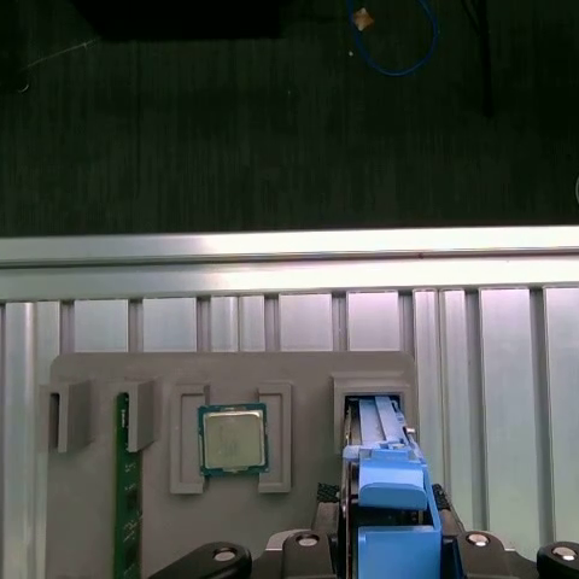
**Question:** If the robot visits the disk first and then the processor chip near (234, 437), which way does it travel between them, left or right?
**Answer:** Left.

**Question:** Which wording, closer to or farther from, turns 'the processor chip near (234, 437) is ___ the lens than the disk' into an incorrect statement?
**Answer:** Closer to.

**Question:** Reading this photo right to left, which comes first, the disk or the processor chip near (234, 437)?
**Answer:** The disk.

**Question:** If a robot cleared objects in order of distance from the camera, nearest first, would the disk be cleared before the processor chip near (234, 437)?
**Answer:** Yes.

